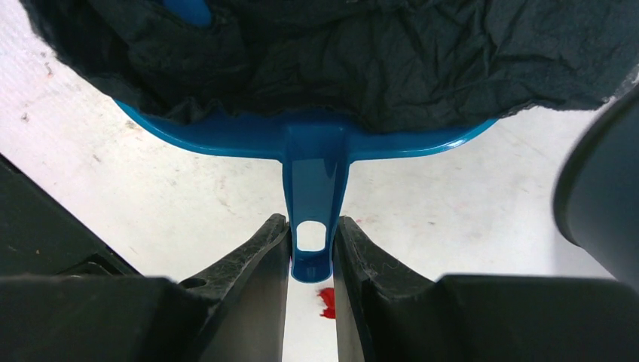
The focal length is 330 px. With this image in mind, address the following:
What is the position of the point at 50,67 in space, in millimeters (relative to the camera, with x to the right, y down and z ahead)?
(-175, -74, 212)

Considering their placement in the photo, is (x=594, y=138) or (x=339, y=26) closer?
(x=339, y=26)

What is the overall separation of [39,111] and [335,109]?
24.4 cm

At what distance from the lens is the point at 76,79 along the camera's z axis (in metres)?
0.218

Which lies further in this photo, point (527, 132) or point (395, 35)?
point (527, 132)

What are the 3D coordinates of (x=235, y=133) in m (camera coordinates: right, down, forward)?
(-0.022, -0.013, 0.090)

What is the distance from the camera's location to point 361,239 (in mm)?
108

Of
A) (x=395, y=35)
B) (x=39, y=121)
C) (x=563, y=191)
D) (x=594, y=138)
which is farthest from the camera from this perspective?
(x=563, y=191)

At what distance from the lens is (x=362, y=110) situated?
3.34 inches

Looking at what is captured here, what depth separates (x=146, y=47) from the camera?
2.79 inches

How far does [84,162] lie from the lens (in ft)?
0.823

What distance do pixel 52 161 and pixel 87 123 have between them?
0.046m

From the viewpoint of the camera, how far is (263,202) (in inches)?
11.35

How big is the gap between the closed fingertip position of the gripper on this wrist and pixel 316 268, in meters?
0.026

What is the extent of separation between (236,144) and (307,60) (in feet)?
0.095

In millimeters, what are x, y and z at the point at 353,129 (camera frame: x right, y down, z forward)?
(10, -14, 93)

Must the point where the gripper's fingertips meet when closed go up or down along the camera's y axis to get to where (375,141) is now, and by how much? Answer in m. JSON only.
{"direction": "up", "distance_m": 0.029}

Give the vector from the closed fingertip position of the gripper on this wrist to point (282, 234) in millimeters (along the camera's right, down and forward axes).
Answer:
(-9, 1, -31)

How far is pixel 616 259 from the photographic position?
27.0 centimetres

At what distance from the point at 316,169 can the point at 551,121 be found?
265 millimetres

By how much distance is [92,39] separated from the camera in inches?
2.74

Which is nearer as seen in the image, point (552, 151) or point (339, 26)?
point (339, 26)

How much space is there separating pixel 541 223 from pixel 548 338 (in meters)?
0.378

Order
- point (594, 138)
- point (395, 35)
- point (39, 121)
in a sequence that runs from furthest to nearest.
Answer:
point (594, 138) > point (39, 121) > point (395, 35)

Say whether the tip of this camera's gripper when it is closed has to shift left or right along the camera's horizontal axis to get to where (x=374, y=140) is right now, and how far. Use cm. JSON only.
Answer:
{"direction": "right", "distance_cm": 1.9}

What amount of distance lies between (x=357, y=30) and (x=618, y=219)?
0.297m

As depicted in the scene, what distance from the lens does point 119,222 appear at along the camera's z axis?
0.932 ft
